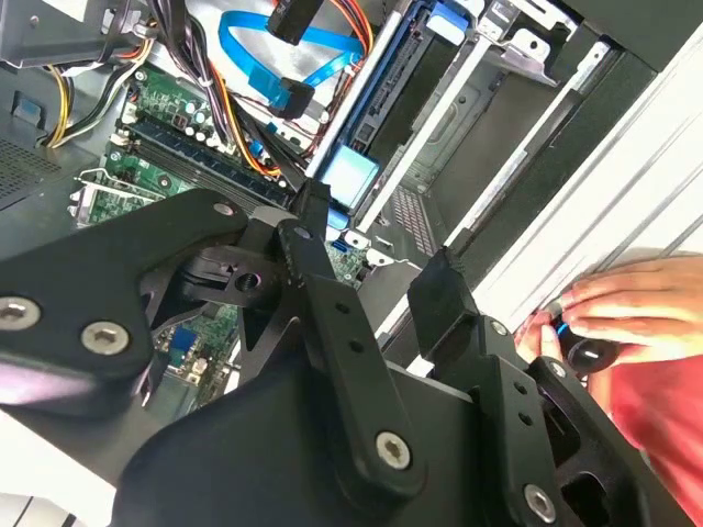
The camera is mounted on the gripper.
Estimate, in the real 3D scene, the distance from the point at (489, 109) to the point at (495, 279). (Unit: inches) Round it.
roughly 7in
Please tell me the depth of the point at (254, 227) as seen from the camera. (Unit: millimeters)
roughly 109mm
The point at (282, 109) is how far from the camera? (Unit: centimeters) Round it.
roughly 16cm
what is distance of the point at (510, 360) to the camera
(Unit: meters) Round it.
roughly 0.11m
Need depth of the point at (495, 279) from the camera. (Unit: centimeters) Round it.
roughly 43cm
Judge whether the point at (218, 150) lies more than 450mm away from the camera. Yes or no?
no
